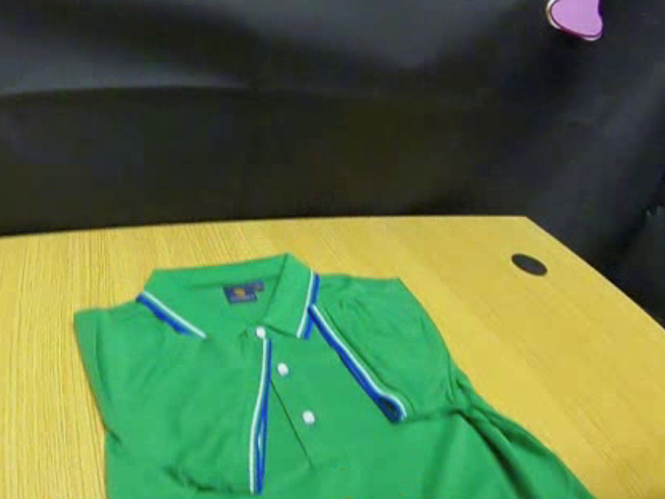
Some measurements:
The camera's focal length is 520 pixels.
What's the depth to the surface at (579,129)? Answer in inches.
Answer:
29.5 inches
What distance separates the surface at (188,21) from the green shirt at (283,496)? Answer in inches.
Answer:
19.0 inches
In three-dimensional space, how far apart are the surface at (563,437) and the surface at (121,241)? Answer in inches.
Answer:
19.0 inches
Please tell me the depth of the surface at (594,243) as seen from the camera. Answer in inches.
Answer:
35.4 inches
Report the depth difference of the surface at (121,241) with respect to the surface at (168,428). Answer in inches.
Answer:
8.6 inches
